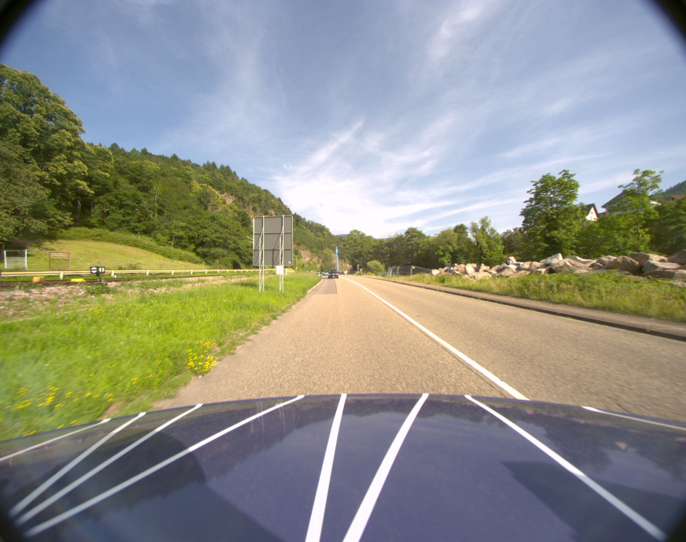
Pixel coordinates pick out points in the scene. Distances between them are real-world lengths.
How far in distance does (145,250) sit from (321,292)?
162ft

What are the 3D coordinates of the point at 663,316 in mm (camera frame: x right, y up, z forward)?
(8098, -1075, 6120)

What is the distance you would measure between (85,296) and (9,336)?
5153 millimetres

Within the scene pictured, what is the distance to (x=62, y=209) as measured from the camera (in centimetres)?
4480

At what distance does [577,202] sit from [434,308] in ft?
116

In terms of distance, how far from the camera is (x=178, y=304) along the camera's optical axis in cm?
874

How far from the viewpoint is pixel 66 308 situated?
24.9ft

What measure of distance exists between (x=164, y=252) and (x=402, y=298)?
53826mm

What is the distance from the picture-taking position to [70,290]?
8957 mm

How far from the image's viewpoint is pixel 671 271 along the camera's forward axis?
910cm

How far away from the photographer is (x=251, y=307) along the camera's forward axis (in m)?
8.67

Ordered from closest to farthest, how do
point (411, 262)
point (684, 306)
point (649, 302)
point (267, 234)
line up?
point (684, 306) < point (649, 302) < point (267, 234) < point (411, 262)

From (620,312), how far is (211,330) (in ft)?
36.0

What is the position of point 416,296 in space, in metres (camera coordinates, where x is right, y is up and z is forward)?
(4.43, -1.37, 14.70)

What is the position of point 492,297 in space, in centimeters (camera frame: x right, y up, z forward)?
(739, -119, 1199)

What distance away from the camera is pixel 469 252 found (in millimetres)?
47065

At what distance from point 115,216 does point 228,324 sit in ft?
207

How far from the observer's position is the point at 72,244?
38589mm

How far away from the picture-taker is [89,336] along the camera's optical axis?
4827 millimetres

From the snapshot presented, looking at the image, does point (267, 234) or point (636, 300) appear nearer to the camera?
point (636, 300)

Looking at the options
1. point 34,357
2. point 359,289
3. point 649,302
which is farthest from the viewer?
point 359,289

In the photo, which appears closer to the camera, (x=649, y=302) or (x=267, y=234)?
(x=649, y=302)

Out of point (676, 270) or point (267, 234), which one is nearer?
point (676, 270)
